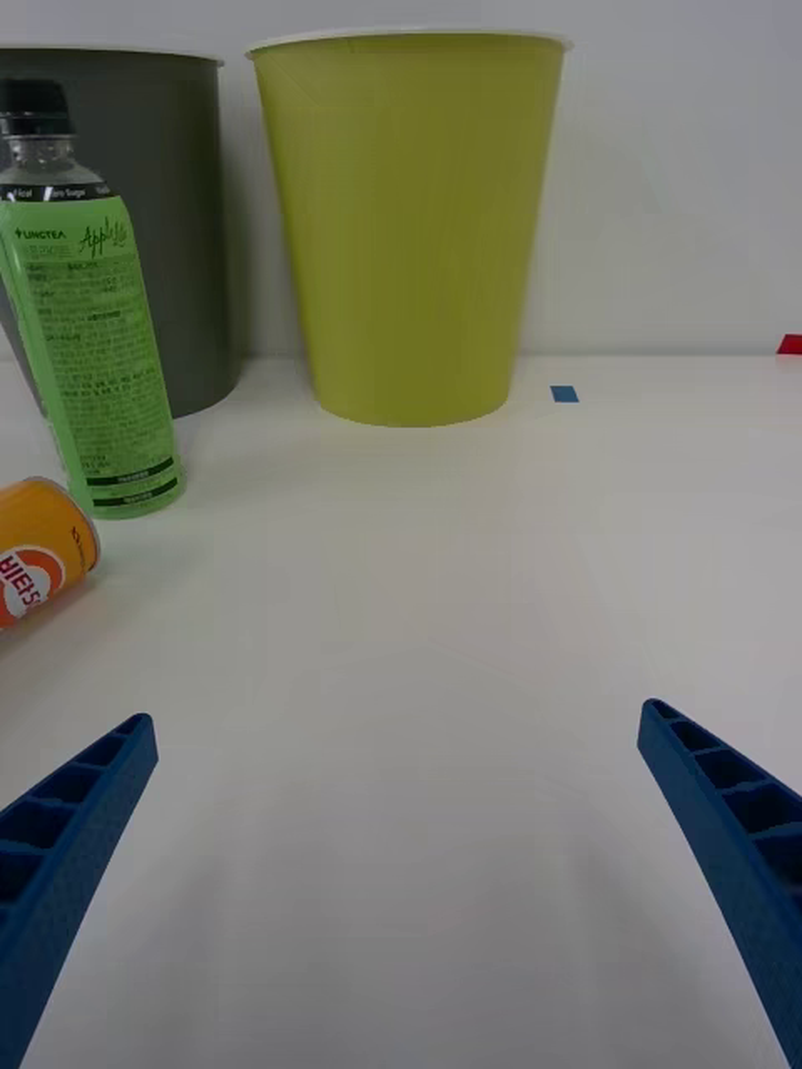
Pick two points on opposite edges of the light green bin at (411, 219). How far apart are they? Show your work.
Real size ≈ 17.4 cm
Opposite edges: (283, 228), (537, 228)
Apparent size = 537 - 283 = 254 px
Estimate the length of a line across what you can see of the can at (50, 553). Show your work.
Real size ≈ 5.4 cm
Opposite edges: (50, 480), (50, 600)
Apparent size = 600 - 480 = 120 px
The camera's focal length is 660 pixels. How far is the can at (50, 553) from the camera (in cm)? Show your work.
Distance from the camera = focal length · real size / apparent size = 660 · 5.4 / 120 = 29.7 cm
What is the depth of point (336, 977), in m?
0.169
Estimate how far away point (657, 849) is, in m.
0.198
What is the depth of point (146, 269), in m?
0.436
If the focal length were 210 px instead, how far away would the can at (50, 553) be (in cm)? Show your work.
Distance from the camera = focal length · real size / apparent size = 210 · 5.4 / 120 = 9.4 cm
